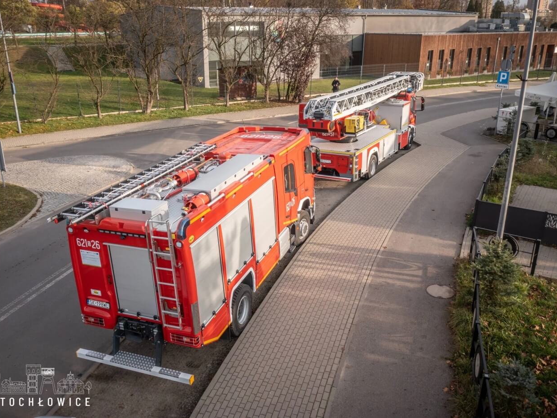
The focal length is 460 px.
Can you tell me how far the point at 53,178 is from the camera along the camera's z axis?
1779 centimetres

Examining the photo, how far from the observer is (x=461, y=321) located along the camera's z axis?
892 centimetres

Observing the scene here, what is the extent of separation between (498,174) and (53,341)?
1419cm

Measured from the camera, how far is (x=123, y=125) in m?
27.5

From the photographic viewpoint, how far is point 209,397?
717cm

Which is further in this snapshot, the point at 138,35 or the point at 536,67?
the point at 536,67

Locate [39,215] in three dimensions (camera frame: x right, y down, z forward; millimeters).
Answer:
(-7669, 194, 14385)

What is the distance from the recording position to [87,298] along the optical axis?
740 cm

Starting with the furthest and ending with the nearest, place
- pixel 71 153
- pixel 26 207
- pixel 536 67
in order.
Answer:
pixel 536 67, pixel 71 153, pixel 26 207

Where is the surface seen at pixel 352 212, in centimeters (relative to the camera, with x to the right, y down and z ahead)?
(235, 12, 1453)

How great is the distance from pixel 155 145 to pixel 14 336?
1559cm

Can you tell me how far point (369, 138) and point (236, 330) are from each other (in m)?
11.7

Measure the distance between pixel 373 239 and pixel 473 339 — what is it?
5.11 metres

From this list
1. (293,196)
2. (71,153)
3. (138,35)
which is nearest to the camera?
(293,196)

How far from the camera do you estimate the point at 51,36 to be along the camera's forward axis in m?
31.0

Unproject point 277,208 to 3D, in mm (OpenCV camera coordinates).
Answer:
(-32, -15, 10113)

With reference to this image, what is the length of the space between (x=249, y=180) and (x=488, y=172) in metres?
13.7

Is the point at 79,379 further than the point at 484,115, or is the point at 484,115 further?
the point at 484,115

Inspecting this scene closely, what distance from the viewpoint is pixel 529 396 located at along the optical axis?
6.74 meters

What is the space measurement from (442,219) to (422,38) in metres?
36.5

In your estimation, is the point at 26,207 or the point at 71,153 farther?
the point at 71,153

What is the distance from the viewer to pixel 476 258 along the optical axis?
10.3 meters

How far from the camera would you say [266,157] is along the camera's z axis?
972 cm
